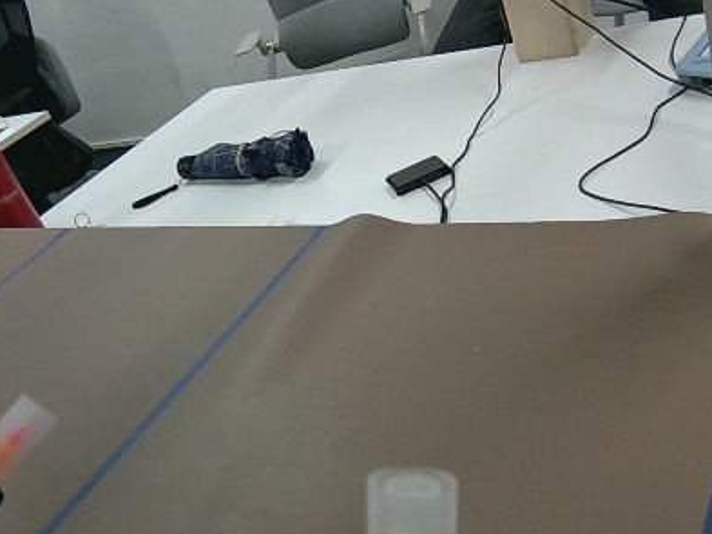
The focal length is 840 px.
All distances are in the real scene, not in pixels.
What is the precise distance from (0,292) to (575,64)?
32.55 inches

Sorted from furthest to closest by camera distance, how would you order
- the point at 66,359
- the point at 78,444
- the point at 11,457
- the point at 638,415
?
the point at 66,359 → the point at 78,444 → the point at 638,415 → the point at 11,457

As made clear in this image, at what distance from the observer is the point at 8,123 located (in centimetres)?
212.9

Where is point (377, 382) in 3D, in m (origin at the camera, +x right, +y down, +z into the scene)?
(0.015, 0.079, 0.575)

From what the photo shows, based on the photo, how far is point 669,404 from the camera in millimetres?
471

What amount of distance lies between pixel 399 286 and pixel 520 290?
0.340 ft

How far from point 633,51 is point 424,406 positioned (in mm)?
813

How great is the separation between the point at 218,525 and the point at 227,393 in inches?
5.12

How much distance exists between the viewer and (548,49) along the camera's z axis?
48.90 inches

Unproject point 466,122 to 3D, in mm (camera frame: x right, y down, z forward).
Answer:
(153, -201, 1159)

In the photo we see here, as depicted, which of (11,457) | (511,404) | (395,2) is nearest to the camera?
(11,457)

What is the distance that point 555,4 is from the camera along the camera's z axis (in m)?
1.195

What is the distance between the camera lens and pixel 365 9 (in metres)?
2.541

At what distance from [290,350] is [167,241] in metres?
0.308

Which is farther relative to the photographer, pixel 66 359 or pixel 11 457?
pixel 66 359

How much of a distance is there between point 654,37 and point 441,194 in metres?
0.435

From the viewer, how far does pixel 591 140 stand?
3.255 ft

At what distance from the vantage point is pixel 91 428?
0.650m

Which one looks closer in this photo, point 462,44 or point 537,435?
point 537,435

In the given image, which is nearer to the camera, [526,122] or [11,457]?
[11,457]

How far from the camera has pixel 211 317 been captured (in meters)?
0.730

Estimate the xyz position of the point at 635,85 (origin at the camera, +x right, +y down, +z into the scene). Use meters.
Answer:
(0.358, -0.233, 1.077)

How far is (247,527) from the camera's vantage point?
504mm
